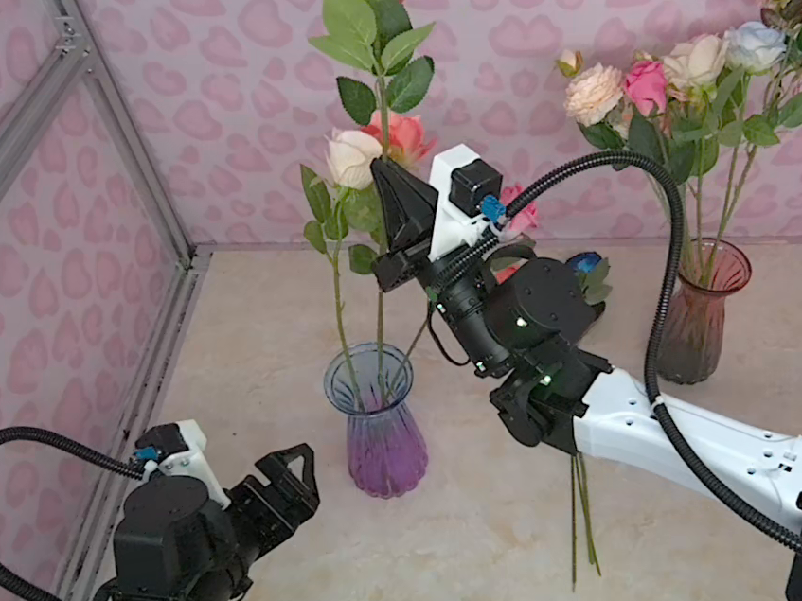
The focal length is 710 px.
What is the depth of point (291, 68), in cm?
101.5
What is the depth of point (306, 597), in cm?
86.2
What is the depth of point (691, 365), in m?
1.01
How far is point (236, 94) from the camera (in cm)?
104.5
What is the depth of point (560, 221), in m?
1.24
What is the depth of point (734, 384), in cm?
105.7
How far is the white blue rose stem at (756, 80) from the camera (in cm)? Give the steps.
Edges: (727, 33), (785, 128)
Physical size ~ 13.4 cm
Size in the image = sqrt((785 - 727)**2 + (128 - 33)**2) = 111 px
Depth = focal length * physical size / size in the image = 710 * 13.4 / 111 = 85.7 cm
